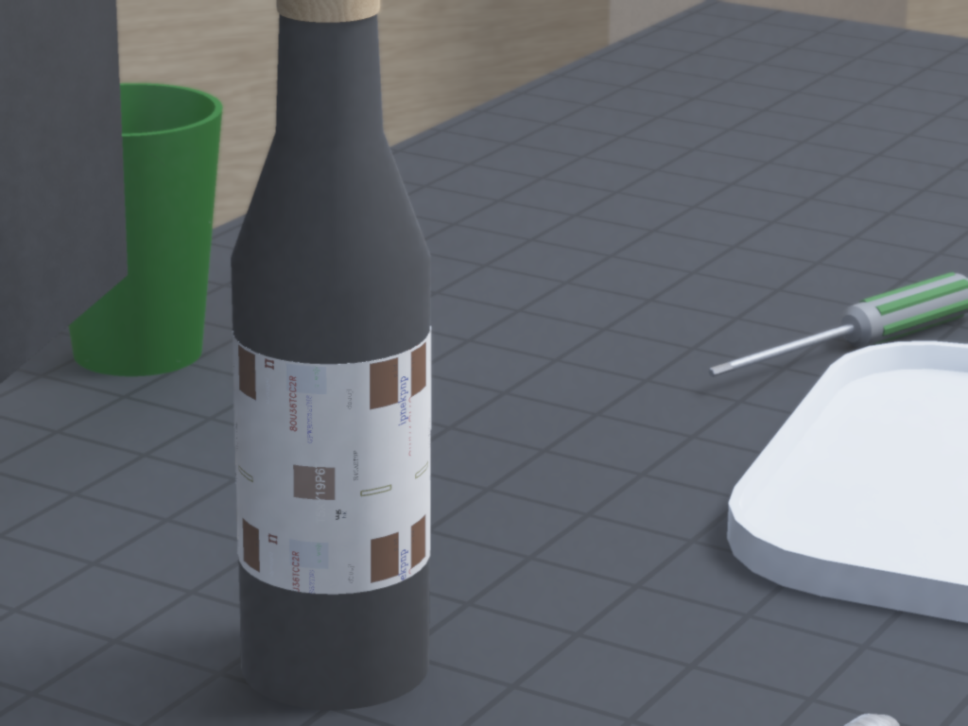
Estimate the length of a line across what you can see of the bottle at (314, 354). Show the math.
Actual size ≈ 5.9 cm
Edges: (233, 355), (430, 353)
Apparent size = sqrt((430 - 233)^2 + (355 - 353)^2) = 197 px
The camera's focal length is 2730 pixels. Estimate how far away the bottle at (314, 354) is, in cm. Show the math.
Depth = focal length * actual size / apparent size = 2730 * 5.9 / 197 = 81.8 cm
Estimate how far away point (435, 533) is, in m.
0.962
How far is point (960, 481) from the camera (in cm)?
100.1
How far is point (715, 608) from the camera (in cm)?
91.1
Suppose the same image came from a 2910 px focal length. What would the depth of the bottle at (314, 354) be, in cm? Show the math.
Depth = focal length * actual size / apparent size = 2910 * 5.9 / 197 = 87.2 cm
